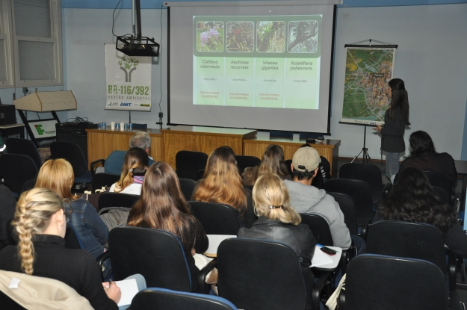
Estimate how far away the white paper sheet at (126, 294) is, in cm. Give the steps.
Endpoints: (126, 279), (126, 305)
Actual size ~ 12.2 cm
Size in the image = 305 - 279 = 26 px
Focal length ~ 460 px
Distance from the camera = focal length * actual size / size in the image = 460 * 12.2 / 26 = 215.8 cm
